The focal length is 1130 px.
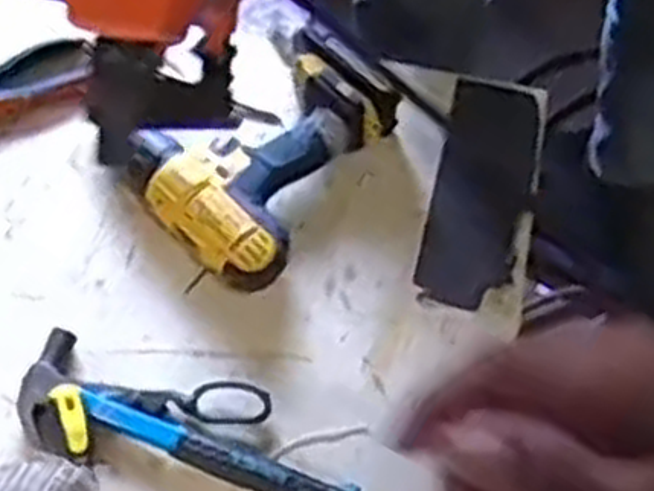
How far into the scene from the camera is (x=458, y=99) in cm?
99.2

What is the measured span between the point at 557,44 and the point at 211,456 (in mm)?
797

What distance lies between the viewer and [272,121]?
983 mm

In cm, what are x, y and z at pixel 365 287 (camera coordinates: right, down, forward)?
(3.1, 3.4, 91.4)

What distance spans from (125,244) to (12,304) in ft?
0.336

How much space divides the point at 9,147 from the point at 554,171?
0.706m

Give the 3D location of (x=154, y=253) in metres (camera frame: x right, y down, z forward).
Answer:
(-0.142, 0.007, 0.921)

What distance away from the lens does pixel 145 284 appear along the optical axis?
911 millimetres

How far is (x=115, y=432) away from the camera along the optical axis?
2.737 ft

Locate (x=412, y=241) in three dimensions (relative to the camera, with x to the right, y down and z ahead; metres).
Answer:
(0.070, -0.003, 0.930)

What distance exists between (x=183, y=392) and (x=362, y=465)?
0.483 ft

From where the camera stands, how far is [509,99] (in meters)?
1.007

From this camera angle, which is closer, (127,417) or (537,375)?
(537,375)

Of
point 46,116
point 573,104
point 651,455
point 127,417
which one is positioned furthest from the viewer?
point 573,104

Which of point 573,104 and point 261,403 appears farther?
point 573,104

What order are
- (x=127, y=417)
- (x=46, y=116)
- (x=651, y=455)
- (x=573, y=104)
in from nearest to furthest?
(x=651, y=455)
(x=127, y=417)
(x=46, y=116)
(x=573, y=104)

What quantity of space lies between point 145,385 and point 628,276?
0.735 meters

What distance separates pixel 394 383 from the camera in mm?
883

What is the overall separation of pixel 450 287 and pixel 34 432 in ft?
1.130

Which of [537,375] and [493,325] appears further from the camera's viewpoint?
[493,325]

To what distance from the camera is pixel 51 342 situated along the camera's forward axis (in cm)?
86.3

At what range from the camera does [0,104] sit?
96.0 cm

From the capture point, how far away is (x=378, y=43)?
1.187 meters
